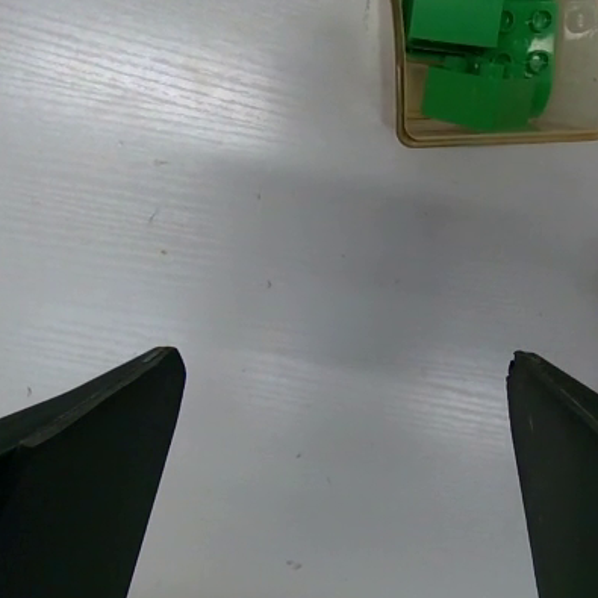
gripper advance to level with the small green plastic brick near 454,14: 0.128 m
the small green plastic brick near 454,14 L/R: right
